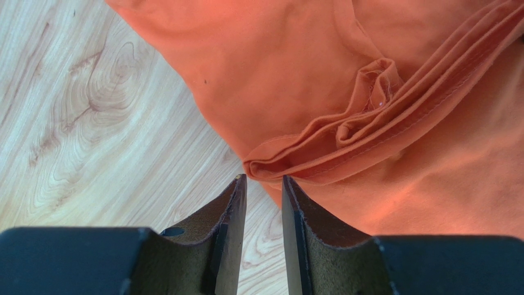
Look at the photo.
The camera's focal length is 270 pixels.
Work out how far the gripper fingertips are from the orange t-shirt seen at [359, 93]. approx. 84 millimetres
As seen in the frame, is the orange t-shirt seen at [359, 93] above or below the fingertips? above
